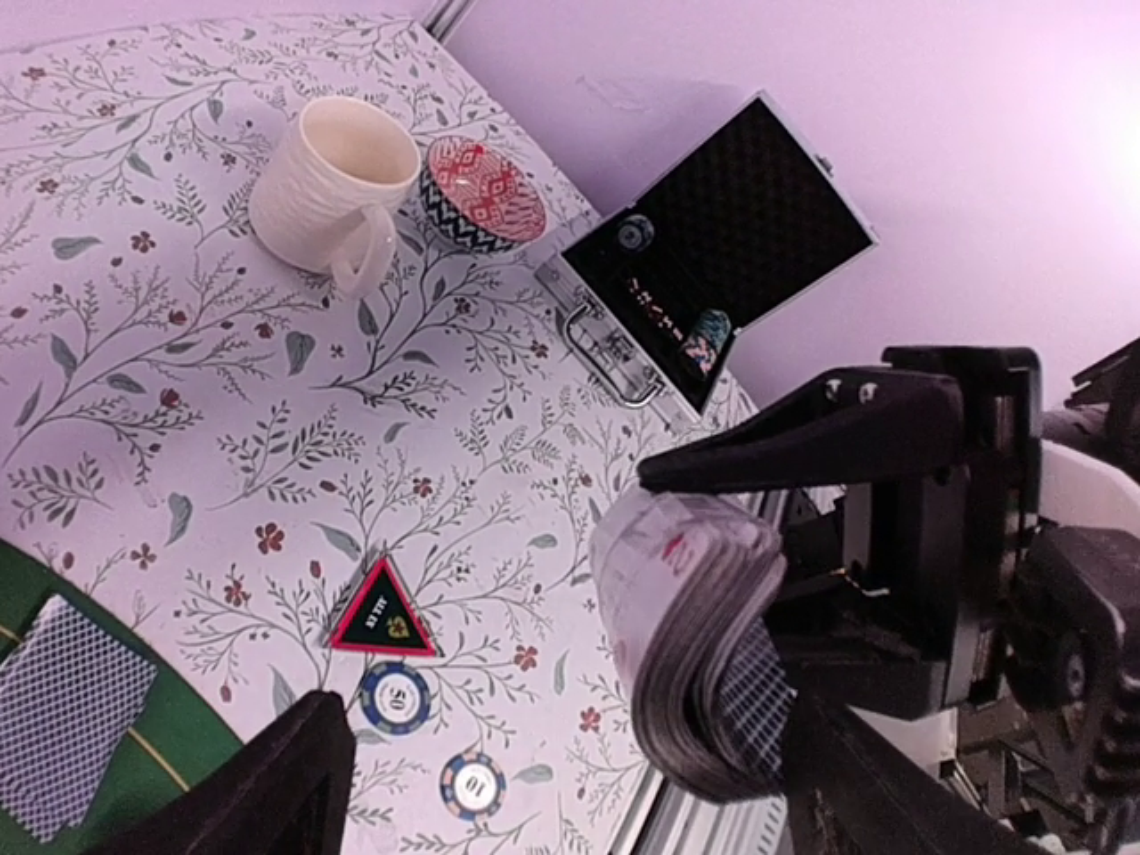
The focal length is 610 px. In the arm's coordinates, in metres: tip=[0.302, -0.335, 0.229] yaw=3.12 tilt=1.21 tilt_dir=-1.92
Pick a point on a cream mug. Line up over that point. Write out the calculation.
Cream mug: pixel (350, 150)
Spot straight below the gripper: (567, 727)
Offset right in the picture ≈ -0.063 m
Offset up in the picture ≈ 0.365 m
Picture right, in the arm's axes = (cos(yaw), sin(yaw)) = (cos(3.12), sin(3.12)) = (-1.000, 0.022)
Picture up, in the arm's axes = (-sin(yaw), cos(yaw)) = (-0.022, -1.000)
Move = offset right * picture right + offset up * picture up = -0.063 * (-1.000, 0.022) + 0.365 * (-0.022, -1.000) = (0.055, -0.366) m
New position = tip + move = (0.302, -0.335) + (0.055, -0.366) = (0.357, -0.701) m
Length of the move = sqrt(0.055^2 + (-0.366)^2) = 0.370 m
Lined up to begin with (within 0.02 m)? 0.370 >= 0.02, so no
